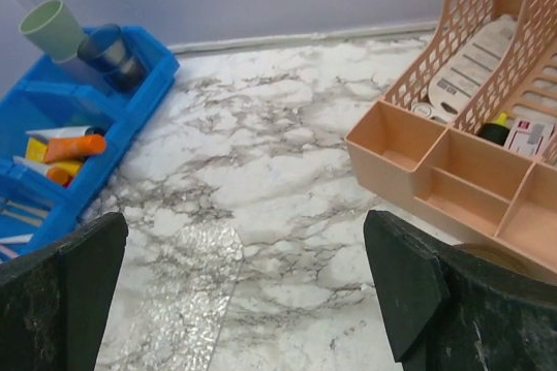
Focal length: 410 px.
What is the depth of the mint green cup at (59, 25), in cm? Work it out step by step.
Physical span ~ 7.8 cm
Opposite edges: (38, 46), (71, 14)
Span in pixels = sqrt((71 - 38)**2 + (46 - 14)**2) = 46 px
Depth = focal length * physical span / span in pixels = 410 * 7.8 / 46 = 69.5 cm
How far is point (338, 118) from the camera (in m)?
0.565
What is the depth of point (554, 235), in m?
0.366
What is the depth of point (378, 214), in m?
0.135
